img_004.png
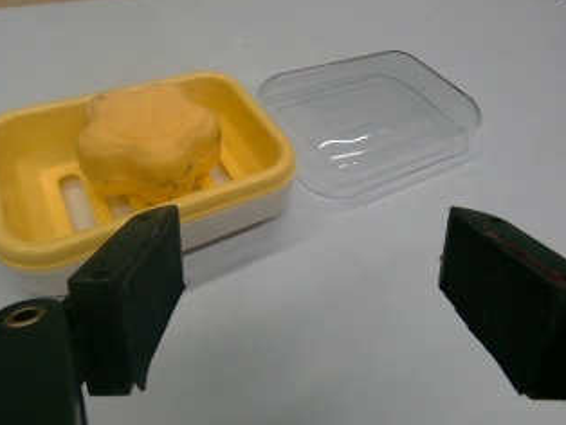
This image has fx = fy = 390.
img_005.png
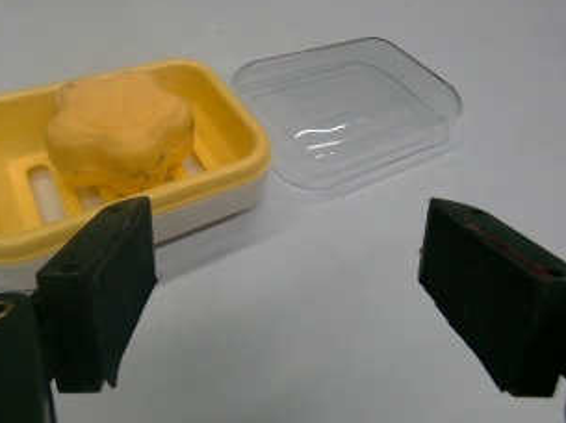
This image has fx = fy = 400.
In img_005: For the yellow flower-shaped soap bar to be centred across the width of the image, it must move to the right.
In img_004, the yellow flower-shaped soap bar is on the left.
